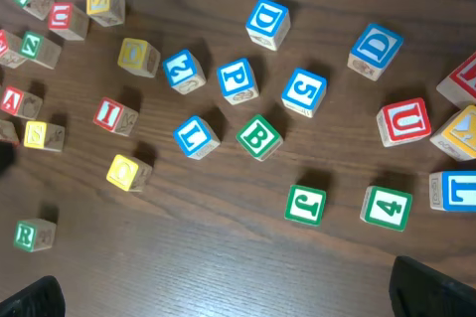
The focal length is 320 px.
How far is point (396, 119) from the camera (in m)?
0.256
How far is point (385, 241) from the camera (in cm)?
28.1
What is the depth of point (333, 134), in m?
0.299
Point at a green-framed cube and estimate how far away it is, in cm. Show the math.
Position in the image: (308, 198)
Edges: (287, 201), (323, 209)
Apparent size = √((323 − 287)² + (209 − 201)²) = 37 px
Real size ≈ 3.0 cm
Depth = focal length × real size ÷ apparent size = 320 × 3.0 ÷ 37 = 25.9 cm
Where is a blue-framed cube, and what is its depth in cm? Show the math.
Position in the image: (305, 90)
Edges: (295, 110), (313, 74)
Apparent size = √((313 − 295)² + (110 − 74)²) = 40 px
Real size ≈ 3.4 cm
Depth = focal length × real size ÷ apparent size = 320 × 3.4 ÷ 40 = 27.2 cm
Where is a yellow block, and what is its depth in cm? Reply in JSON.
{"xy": [473, 131], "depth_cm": 24.0}
